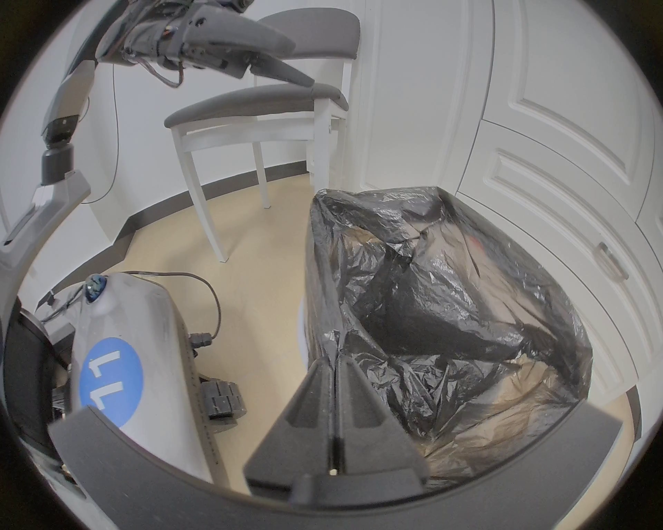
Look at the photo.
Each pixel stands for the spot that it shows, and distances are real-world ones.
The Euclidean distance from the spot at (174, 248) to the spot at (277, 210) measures 472 millimetres.
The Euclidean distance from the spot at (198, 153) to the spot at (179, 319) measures 967 millimetres.
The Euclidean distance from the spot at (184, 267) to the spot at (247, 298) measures 304 millimetres.
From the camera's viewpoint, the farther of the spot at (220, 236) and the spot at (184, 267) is the spot at (220, 236).
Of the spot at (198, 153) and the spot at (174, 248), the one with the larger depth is the spot at (198, 153).
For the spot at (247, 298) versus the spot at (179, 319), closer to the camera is the spot at (179, 319).
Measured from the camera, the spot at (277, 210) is 775 millimetres away.
